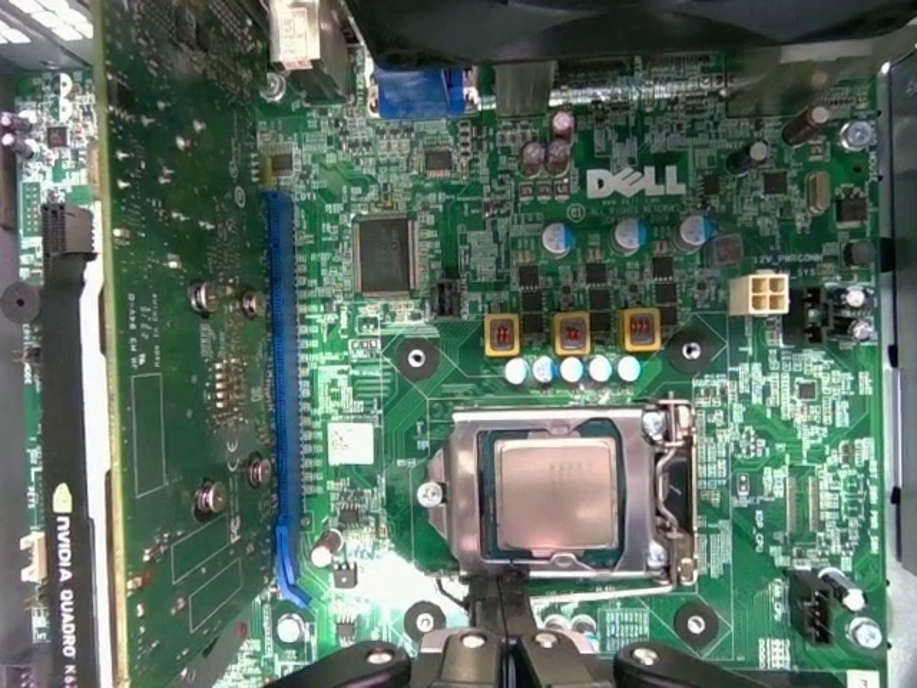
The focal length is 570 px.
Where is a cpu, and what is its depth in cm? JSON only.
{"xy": [558, 495], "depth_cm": 15.2}
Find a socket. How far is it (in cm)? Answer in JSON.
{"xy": [466, 495], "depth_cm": 15.6}
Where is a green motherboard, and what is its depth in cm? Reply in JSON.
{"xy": [674, 215], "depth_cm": 15.4}
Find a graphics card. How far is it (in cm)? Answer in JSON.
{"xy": [174, 360], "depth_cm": 10.6}
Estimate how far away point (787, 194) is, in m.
0.151
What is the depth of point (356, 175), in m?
0.160
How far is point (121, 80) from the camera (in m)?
0.093
